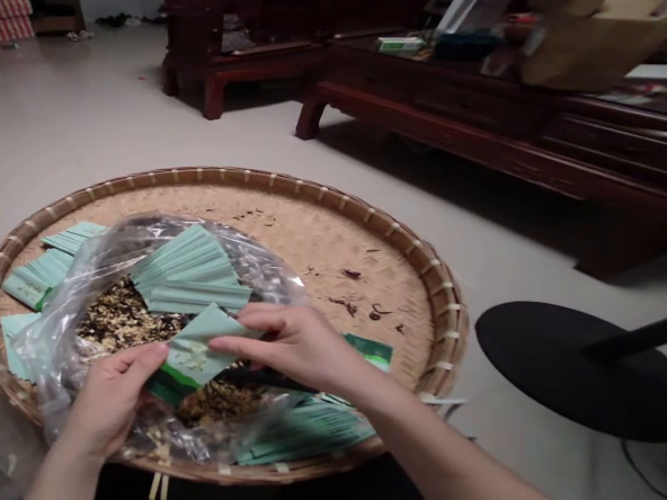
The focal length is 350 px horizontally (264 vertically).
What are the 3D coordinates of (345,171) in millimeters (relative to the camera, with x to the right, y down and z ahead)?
(46, -472, 1787)

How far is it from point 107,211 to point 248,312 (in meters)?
0.528

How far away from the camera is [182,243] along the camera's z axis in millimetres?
412

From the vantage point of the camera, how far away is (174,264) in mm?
403

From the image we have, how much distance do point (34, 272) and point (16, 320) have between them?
3.99 inches

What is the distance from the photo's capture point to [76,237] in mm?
531

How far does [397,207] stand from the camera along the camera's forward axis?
175.5cm

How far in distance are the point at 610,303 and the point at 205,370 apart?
1405 mm

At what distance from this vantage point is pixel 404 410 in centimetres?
29.0

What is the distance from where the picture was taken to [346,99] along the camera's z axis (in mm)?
1690

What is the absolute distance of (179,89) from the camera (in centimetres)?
203.8

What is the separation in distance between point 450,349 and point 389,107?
1.405 meters

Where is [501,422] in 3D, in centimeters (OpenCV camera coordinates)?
(31.2, 48.3, 102.7)

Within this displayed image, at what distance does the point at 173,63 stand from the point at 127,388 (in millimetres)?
2434

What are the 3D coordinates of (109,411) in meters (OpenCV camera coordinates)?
(-0.156, 0.164, 0.231)

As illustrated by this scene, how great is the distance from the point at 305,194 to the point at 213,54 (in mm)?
1513

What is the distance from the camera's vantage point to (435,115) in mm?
1521

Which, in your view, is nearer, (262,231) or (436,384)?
(436,384)

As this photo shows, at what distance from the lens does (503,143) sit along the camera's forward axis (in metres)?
1.457
